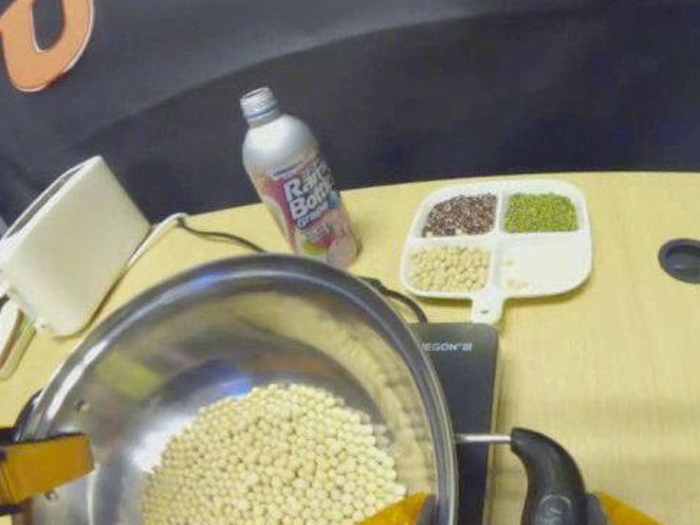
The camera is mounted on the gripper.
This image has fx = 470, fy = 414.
depth offset the surface at (650, 161) relative to the surface at (552, 15)	7.1 centimeters
the surface at (680, 439) observed depth	19.8 centimeters
the surface at (138, 180) depth estimate	78.6 centimeters
the surface at (600, 508) range from camera	10.6 centimeters
foreground pick, the surface at (454, 217) vs the surface at (667, 268)	the surface at (667, 268)
3D distance between the surface at (454, 217) and the surface at (650, 161)	30.1 centimeters
